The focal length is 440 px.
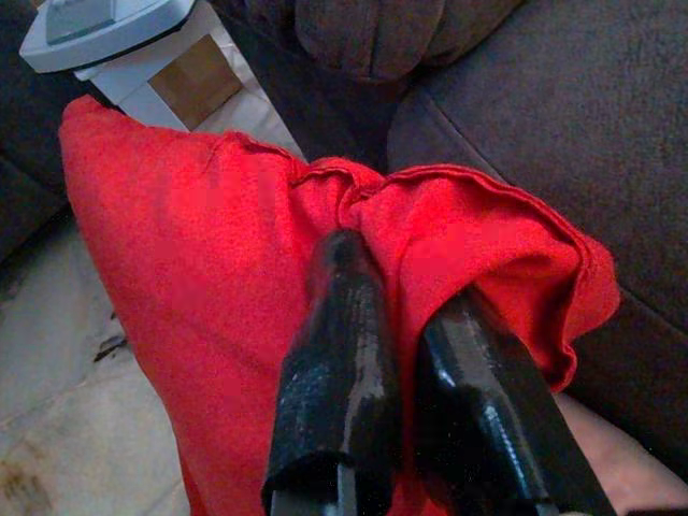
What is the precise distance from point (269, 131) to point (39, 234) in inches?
21.21

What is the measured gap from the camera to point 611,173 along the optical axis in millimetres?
140

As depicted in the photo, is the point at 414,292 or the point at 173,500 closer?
the point at 414,292

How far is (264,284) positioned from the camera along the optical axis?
4.18 inches

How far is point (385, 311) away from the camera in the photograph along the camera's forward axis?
63mm

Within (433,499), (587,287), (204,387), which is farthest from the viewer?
(204,387)

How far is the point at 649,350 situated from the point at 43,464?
2.724 ft

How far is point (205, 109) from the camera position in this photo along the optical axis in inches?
37.19

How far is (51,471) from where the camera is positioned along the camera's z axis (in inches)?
25.95

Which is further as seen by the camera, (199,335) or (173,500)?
(173,500)

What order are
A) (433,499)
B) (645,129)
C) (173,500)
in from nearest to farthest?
(433,499), (645,129), (173,500)

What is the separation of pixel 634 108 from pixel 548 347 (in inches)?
3.96

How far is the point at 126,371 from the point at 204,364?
69.5 centimetres

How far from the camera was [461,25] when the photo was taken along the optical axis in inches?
6.81

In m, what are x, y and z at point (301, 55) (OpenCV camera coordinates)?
(-0.018, -0.083, 0.184)

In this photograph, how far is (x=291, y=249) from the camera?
10.7 centimetres

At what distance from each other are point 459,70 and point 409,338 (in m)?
0.150

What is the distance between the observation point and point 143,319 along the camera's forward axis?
129mm

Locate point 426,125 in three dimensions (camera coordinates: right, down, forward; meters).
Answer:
(0.036, -0.055, 0.191)

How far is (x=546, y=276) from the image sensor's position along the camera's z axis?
7.8cm

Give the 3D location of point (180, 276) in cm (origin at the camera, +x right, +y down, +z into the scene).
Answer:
(-4.6, 0.7, 12.0)

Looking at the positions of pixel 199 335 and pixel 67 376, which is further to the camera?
pixel 67 376
